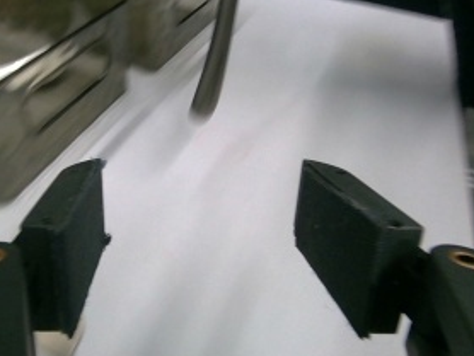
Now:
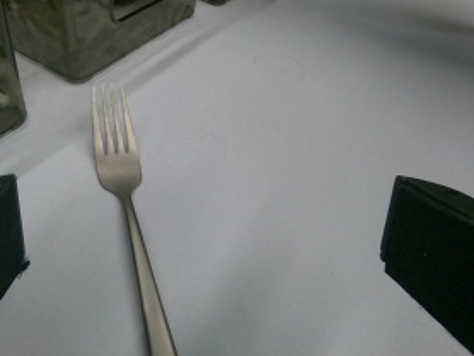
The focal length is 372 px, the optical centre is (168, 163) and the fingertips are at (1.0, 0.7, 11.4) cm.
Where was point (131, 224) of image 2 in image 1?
out of view
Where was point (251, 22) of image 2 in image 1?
[188, 91]
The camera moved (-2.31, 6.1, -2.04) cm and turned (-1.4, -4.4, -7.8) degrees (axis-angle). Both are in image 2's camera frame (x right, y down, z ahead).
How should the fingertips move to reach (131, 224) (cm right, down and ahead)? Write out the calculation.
Same point in image 1: out of view, so can't triangulate
Estimated depth ≈ 17.7 cm
Right of the camera = (x − centre x) × depth / focal length = (131 − 168) × 17.7 / 372 = -1.8 cm
Down from the camera = (y − centre y) × depth / focal length = (224 − 163) × 17.7 / 372 = 2.9 cm
Offset = (right, down, depth) − fingertips = (-1.8, 2.9, 17.7) − (1.0, 0.7, 11.4) = (-2.8, 2.2, 6.3) cm
Is that point where the fingertips would close? no
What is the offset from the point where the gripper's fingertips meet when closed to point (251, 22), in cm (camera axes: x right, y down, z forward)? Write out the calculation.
Same point in image 1: (188, 91)
Lens distortion: small
With the camera's turn undone = (188, 91) rotated by (1.4, 4.4, 7.8) degrees = (227, 86)
Disparity in y = 86 − 22 = 64 px
Pixels from centre = 86 − 163 = -77 px
Depth = (focal length × move down − pixels from centre × move ahead) / disparity = (372 × 6.1 − (-77) × (-2.04)) / 64 = (2269.2 − 157.08) / 64 = 2112.12 / 64 = 33.0 cm
Right of the camera = (x − centre x) × depth / focal length = (251 − 168) × 33.0 / 372 = 7.4 cm
Down from the camera = (y − centre y) × depth / focal length = (22 − 163) × 33.0 / 372 = -12.5 cm
Offset = (right, down, depth) − fingertips = (7.4, -12.5, 33.0) − (1.0, 0.7, 11.4) = (6.4, -13.2, 21.6) cm
Is that point where the fingertips would close? no
